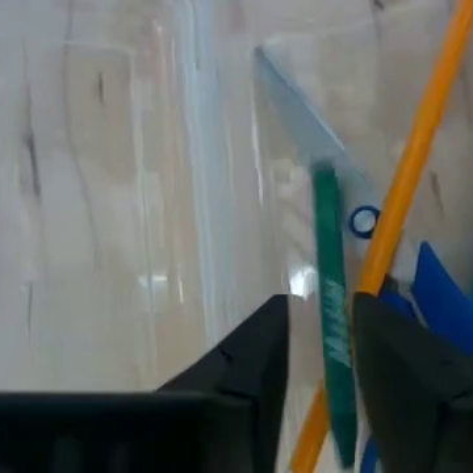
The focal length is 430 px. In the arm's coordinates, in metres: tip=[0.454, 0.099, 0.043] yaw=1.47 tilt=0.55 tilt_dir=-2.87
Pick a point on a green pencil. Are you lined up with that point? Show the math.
Green pencil: pixel (329, 302)
Spot straight below the gripper: (333, 313)
Error right in the picture ~ -0.001 m
Error up in the picture ~ 0.004 m
Picture right, in the arm's axes = (cos(yaw), sin(yaw)) = (cos(1.47), sin(1.47)) = (0.101, 0.995)
Picture up, in the arm's axes = (-sin(yaw), cos(yaw)) = (-0.995, 0.101)
Move = error right * picture right + error up * picture up = -0.001 * (0.101, 0.995) + 0.004 * (-0.995, 0.101) = (-0.004, -0.001) m
Target = tip + move = (0.454, 0.099) + (-0.004, -0.001) = (0.450, 0.098) m
Length of the move = sqrt((-0.004)**2 + (-0.001)**2) = 0.004 m
Lined up (within 0.02 m)? 0.004 < 0.02, so yes
